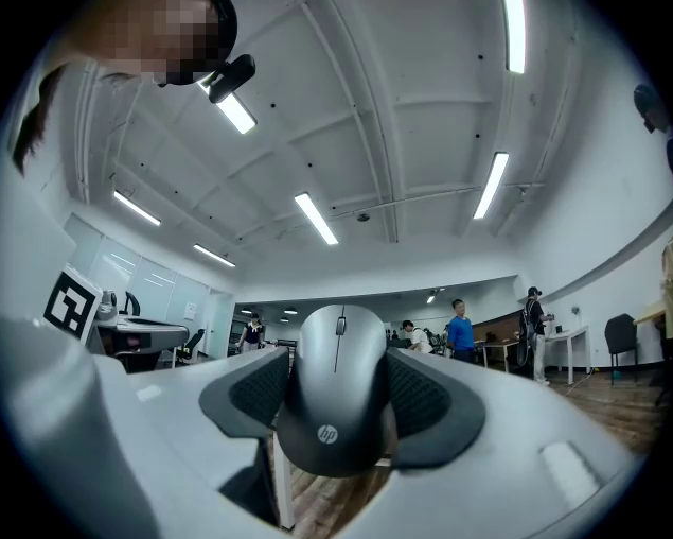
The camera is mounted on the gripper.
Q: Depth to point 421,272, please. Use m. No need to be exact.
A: 3.37 m
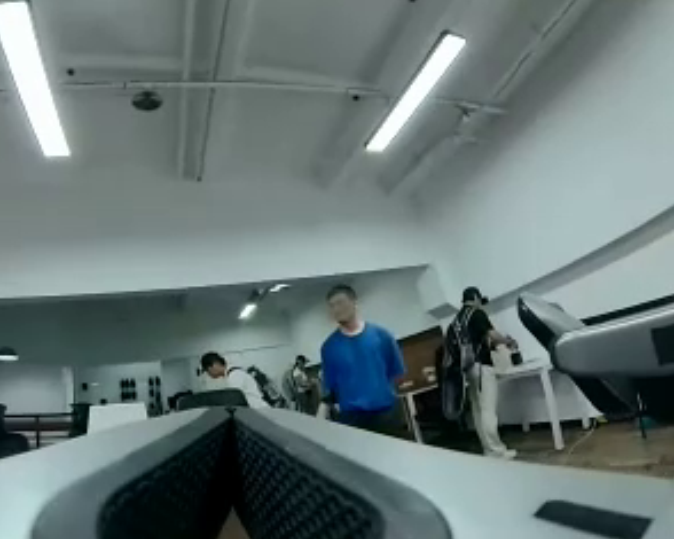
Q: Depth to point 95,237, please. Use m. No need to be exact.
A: 2.84 m
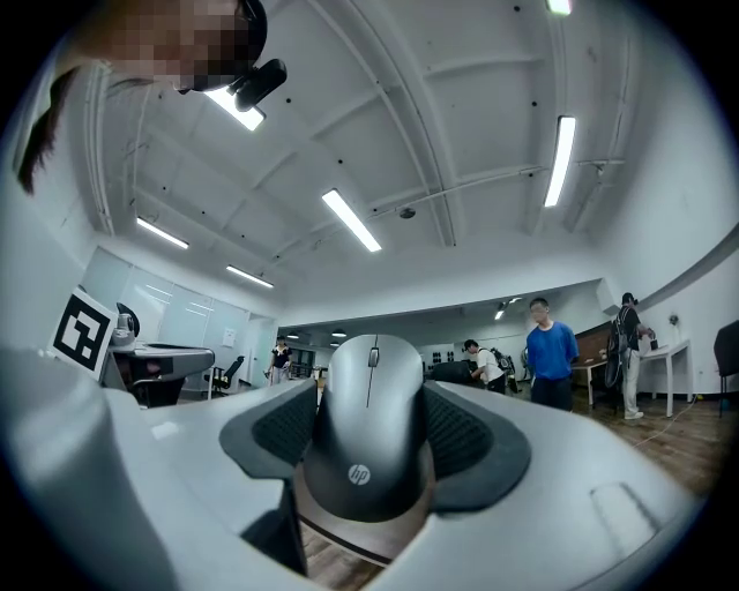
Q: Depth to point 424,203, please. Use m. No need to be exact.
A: 2.71 m
